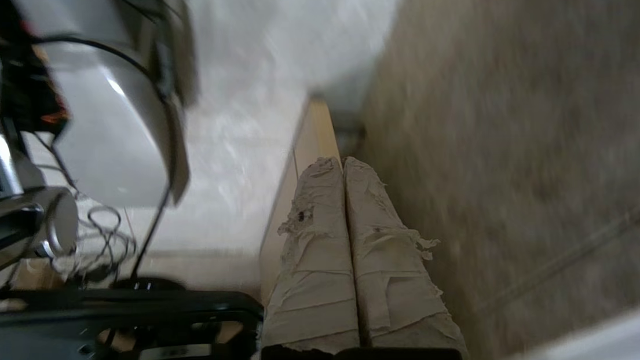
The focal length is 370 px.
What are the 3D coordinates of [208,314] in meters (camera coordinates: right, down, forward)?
(-0.074, 0.089, 0.240)

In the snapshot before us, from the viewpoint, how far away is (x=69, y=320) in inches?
8.55

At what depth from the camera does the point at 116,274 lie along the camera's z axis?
4.016ft

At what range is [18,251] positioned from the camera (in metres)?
0.498

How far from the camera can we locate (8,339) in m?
0.211

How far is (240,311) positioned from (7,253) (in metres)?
0.431

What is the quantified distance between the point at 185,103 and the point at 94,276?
2.642ft

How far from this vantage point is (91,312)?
0.221 metres

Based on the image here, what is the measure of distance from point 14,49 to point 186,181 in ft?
0.970

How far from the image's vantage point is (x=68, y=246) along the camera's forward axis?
0.606 metres

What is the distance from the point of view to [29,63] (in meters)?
0.539

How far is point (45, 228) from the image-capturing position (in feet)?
1.847

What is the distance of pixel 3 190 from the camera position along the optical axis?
53.3cm

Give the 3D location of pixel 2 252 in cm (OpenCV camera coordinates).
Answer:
(-41.6, 9.4, 46.6)

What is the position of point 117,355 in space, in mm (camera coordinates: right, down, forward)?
(-131, 113, 231)
